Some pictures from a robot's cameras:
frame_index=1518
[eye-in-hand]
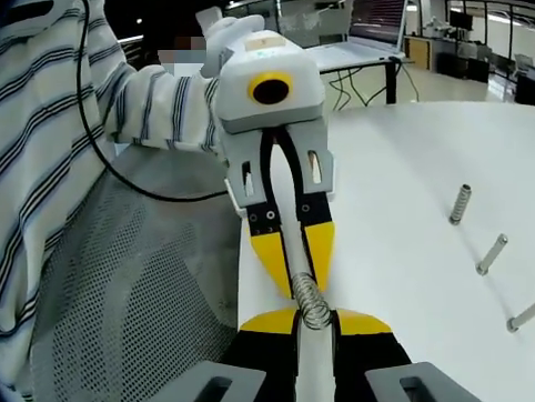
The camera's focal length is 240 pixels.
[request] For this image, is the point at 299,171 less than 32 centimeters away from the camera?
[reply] yes
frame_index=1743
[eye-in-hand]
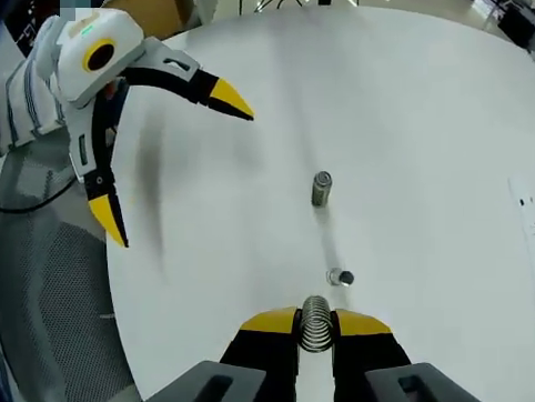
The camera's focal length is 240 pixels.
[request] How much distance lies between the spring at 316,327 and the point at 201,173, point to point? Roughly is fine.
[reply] 21 centimeters
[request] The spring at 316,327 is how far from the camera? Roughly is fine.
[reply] 10 centimeters
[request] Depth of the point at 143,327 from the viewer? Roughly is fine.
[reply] 22 centimeters
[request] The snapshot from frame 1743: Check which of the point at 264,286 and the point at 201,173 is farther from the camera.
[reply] the point at 201,173
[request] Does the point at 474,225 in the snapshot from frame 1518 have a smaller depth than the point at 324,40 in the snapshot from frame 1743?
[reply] yes
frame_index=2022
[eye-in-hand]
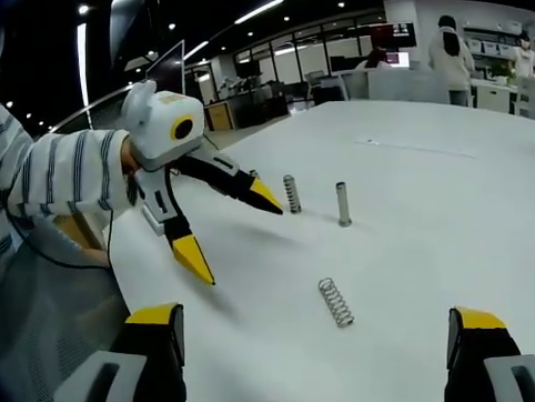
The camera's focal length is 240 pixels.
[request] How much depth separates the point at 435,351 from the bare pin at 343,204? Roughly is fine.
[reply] 15 centimeters
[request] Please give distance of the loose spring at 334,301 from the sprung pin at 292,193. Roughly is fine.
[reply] 17 centimeters
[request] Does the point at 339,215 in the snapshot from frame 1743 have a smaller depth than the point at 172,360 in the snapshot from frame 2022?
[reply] no
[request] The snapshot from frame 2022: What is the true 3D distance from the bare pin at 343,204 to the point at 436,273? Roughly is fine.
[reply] 14 centimeters
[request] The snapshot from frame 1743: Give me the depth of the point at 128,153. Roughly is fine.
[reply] 29 centimeters
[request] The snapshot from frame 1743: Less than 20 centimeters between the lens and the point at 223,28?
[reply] no
